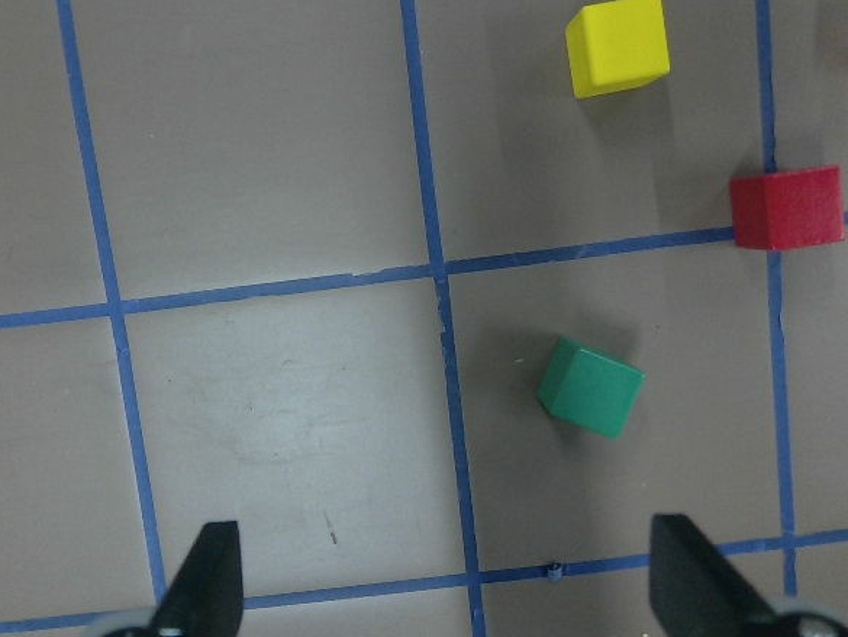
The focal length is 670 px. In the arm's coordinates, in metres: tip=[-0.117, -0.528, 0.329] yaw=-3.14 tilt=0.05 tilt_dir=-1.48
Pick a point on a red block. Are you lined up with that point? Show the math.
Red block: at (787, 209)
Spot straight below the gripper: (411, 341)
Gap right in the image ≈ 0.244 m
Gap up in the image ≈ 0.090 m
Image right, in the arm's axes = (cos(yaw), sin(yaw)) = (cos(-3.14), sin(-3.14)) = (-1.000, -0.002)
Image up, in the arm's axes = (-sin(yaw), cos(yaw)) = (0.002, -1.000)
Move = gap right × image right + gap up × image up = 0.244 × (-1.000, -0.002) + 0.090 × (0.002, -1.000) = (-0.244, -0.090) m
New position = tip + move = (-0.117, -0.528) + (-0.244, -0.090) = (-0.361, -0.618) m
Distance to move = √((-0.244)² + (-0.090)²) = 0.260 m
Lined up (within 0.02 m)? 0.260 ≥ 0.02, so no
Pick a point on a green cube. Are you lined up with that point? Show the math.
Green cube: at (589, 389)
Spot straight below the gripper: (411, 341)
Gap right in the image ≈ 0.117 m
Gap up in the image ≈ -0.027 m
Image right, in the arm's axes = (cos(yaw), sin(yaw)) = (cos(-3.14), sin(-3.14)) = (-1.000, -0.002)
Image up, in the arm's axes = (-sin(yaw), cos(yaw)) = (0.002, -1.000)
Move = gap right × image right + gap up × image up = 0.117 × (-1.000, -0.002) + (-0.027) × (0.002, -1.000) = (-0.117, 0.027) m
New position = tip + move = (-0.117, -0.528) + (-0.117, 0.027) = (-0.234, -0.501) m
Distance to move = √((-0.117)² + 0.027²) = 0.120 m
Lined up (within 0.02 m)? 0.120 ≥ 0.02, so no
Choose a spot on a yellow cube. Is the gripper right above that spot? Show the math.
Yellow cube: at (618, 41)
Spot straight below the gripper: (411, 341)
Gap right in the image ≈ 0.132 m
Gap up in the image ≈ 0.197 m
Image right, in the arm's axes = (cos(yaw), sin(yaw)) = (cos(-3.14), sin(-3.14)) = (-1.000, -0.002)
Image up, in the arm's axes = (-sin(yaw), cos(yaw)) = (0.002, -1.000)
Move = gap right × image right + gap up × image up = 0.132 × (-1.000, -0.002) + 0.197 × (0.002, -1.000) = (-0.132, -0.197) m
New position = tip + move = (-0.117, -0.528) + (-0.132, -0.197) = (-0.249, -0.725) m
Distance to move = √((-0.132)² + (-0.197)²) = 0.237 m
Lined up (within 0.02 m)? 0.237 ≥ 0.02, so no
